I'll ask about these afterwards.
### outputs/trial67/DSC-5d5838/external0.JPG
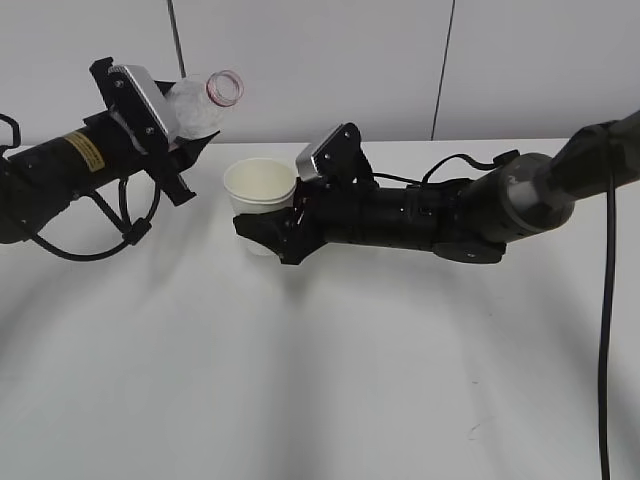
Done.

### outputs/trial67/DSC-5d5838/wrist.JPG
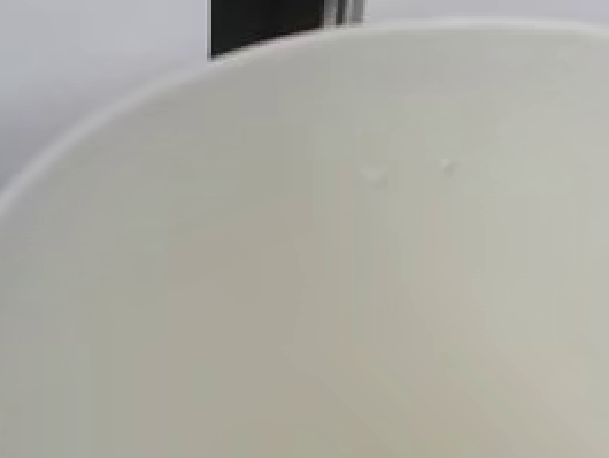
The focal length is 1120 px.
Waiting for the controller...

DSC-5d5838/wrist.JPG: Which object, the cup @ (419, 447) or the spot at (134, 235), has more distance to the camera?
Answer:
the cup @ (419, 447)
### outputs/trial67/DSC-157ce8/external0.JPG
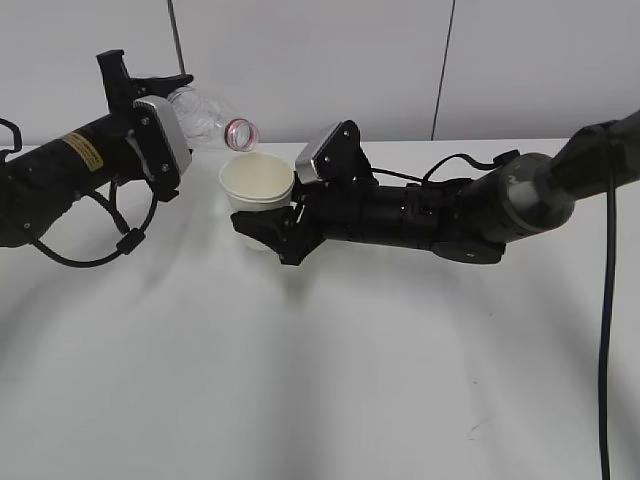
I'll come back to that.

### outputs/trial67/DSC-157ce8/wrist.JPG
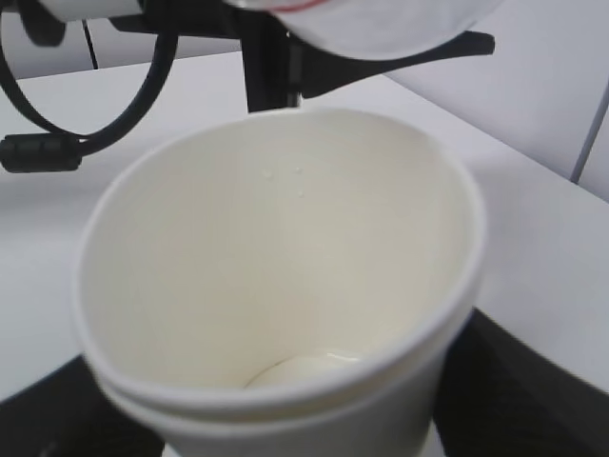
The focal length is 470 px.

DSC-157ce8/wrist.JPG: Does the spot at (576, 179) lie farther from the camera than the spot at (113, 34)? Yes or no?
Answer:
no
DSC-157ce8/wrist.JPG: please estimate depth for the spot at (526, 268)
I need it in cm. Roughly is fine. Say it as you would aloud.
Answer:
twenty-eight centimetres
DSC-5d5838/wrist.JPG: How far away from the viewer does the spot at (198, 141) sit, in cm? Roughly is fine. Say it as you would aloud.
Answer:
eleven centimetres
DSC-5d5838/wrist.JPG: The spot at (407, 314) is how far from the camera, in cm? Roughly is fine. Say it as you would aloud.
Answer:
thirteen centimetres
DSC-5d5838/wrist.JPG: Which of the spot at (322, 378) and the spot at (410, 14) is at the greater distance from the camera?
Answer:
the spot at (410, 14)
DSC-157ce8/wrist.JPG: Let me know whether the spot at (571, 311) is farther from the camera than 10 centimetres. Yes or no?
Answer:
yes
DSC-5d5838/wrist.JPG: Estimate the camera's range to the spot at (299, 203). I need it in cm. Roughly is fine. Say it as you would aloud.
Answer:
twelve centimetres
